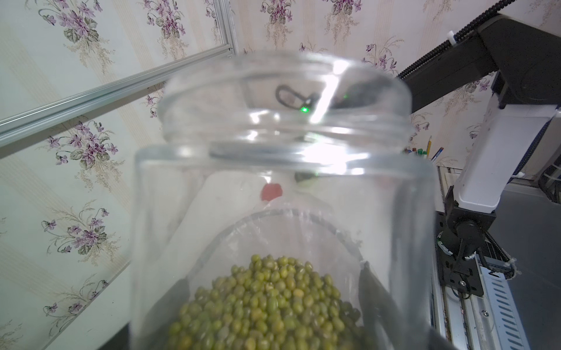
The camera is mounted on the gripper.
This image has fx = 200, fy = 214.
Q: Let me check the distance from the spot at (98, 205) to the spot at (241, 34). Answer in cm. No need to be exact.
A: Estimated: 69 centimeters.
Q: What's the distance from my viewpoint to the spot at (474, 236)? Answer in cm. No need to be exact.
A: About 37 centimeters from the camera.
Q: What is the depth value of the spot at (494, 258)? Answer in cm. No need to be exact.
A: Estimated at 41 centimeters.
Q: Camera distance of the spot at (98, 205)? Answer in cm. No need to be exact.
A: 50 centimeters from the camera.
